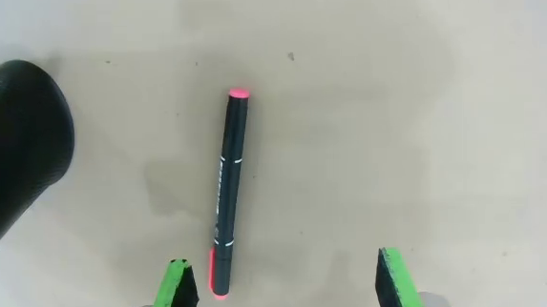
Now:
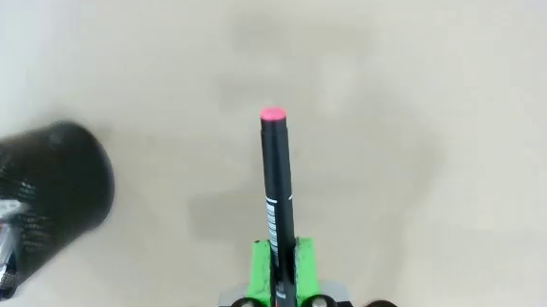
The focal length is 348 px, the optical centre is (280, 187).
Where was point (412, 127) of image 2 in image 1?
[439, 22]
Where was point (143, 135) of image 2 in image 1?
[100, 59]
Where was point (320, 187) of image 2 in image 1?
[327, 99]
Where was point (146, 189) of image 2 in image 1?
[112, 124]
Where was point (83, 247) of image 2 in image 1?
[55, 202]
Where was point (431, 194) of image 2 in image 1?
[462, 106]
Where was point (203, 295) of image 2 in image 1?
[196, 240]
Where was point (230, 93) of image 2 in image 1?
out of view
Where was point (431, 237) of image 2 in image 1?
[462, 157]
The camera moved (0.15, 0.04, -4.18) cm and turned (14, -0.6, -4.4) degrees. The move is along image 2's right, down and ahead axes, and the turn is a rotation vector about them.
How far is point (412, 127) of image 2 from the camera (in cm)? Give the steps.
In image 1: (439, 22)
Lens distortion: too large to triangulate
Estimated depth ≈ 18.8 cm
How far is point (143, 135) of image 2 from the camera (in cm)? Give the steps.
In image 1: (100, 59)
Lens distortion: too large to triangulate
Estimated depth ≈ 19.9 cm
